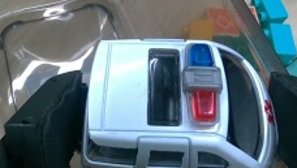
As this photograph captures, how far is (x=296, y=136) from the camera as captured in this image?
0.267 feet

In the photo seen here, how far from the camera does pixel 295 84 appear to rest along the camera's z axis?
87 mm

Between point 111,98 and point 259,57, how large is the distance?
0.069 metres

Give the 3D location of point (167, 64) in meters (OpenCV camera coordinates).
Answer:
(0.006, -0.006, 0.089)

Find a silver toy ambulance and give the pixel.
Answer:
(177,112)

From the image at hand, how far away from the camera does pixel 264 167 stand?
0.265 feet

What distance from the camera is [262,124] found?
0.277 ft

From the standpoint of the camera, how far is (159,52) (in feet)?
0.298

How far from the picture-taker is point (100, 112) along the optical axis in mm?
81

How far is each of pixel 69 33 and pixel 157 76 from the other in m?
0.198

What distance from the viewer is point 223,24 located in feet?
0.452

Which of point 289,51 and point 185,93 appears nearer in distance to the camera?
point 185,93

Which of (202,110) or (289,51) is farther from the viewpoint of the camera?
(289,51)

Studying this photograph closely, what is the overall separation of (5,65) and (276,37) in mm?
236

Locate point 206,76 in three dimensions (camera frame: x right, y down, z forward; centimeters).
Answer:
(1.6, -0.2, 8.0)

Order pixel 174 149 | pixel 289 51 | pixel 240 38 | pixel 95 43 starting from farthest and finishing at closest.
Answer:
pixel 95 43 → pixel 289 51 → pixel 240 38 → pixel 174 149

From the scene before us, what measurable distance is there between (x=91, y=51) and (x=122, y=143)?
19.2 centimetres

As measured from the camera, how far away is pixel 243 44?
0.418ft
